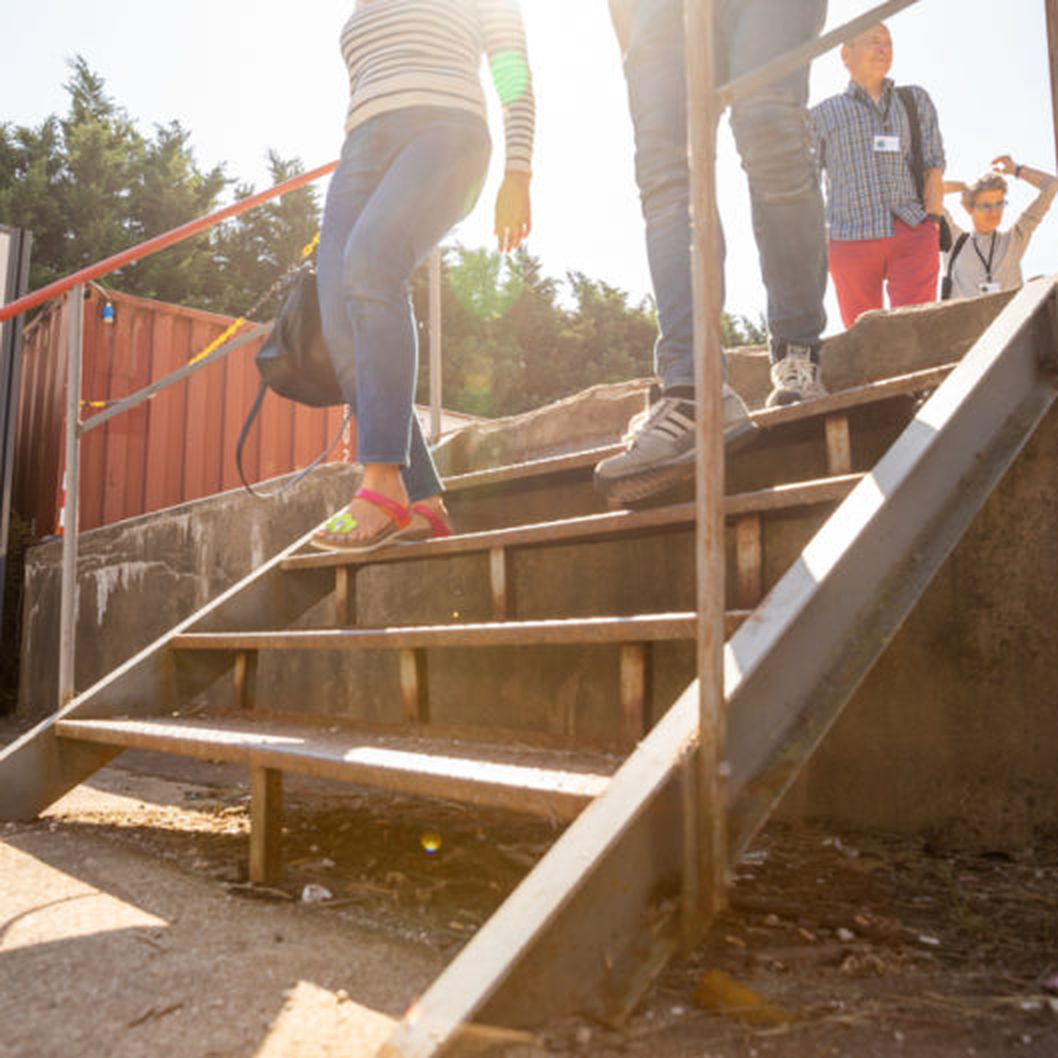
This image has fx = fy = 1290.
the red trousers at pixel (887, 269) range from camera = 4.17 m
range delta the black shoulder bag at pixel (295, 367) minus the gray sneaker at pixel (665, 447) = 0.64 m
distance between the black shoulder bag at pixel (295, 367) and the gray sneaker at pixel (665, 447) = 1.00 m
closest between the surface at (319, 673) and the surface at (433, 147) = the surface at (433, 147)
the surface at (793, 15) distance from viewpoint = 2.41 m
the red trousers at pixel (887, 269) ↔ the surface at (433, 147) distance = 2.07 m
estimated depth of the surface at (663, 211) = 2.44 m
